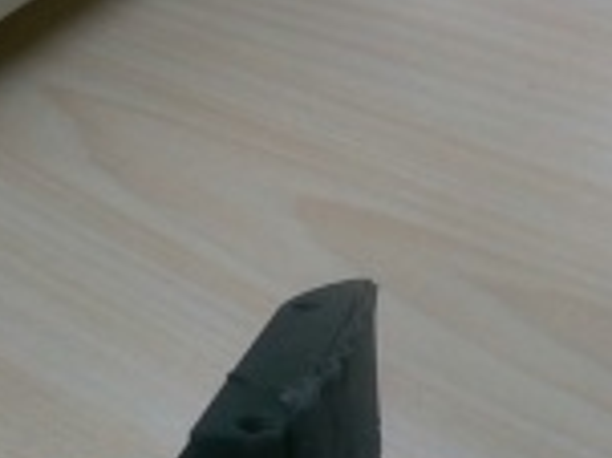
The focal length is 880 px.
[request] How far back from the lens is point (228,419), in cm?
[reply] 7 cm
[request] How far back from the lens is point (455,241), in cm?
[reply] 20 cm
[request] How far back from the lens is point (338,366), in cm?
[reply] 8 cm
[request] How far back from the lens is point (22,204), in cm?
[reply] 22 cm
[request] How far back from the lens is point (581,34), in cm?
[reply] 24 cm
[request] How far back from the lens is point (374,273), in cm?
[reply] 19 cm
